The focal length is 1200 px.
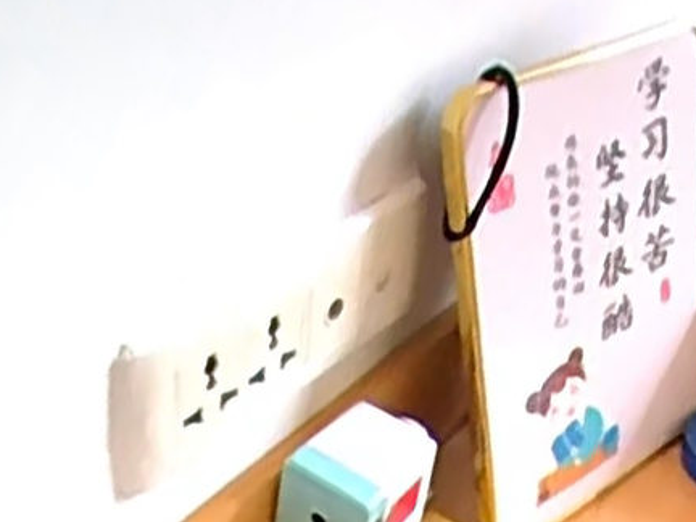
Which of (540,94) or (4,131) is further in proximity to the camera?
(4,131)

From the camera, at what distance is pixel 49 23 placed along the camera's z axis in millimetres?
862

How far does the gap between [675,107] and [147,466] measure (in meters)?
0.333

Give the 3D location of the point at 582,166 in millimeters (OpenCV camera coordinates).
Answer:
(115, -46, 580)

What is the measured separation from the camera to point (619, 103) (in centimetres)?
59.0

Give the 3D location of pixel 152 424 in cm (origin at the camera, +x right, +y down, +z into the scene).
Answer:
(-7.3, 6.1, 45.4)

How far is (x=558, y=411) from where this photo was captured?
613mm

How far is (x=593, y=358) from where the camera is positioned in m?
0.630

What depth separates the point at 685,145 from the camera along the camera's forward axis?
634mm

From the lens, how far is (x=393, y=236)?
20.96 inches

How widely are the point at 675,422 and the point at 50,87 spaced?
49.6 centimetres

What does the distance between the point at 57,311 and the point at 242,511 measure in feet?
1.602

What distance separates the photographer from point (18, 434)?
3.197 feet

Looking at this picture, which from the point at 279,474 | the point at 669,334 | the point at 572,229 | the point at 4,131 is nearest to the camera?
the point at 279,474

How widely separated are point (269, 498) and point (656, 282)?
0.249 meters

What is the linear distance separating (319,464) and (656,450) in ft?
0.876

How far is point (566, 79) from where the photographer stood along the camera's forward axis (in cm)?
55.2

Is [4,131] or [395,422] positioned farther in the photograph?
[4,131]

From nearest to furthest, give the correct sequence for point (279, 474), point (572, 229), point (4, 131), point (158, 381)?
1. point (158, 381)
2. point (279, 474)
3. point (572, 229)
4. point (4, 131)

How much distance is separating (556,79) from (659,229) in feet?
0.417

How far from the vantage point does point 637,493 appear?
0.654 m

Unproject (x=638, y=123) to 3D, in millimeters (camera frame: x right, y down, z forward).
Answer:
(149, -71, 606)
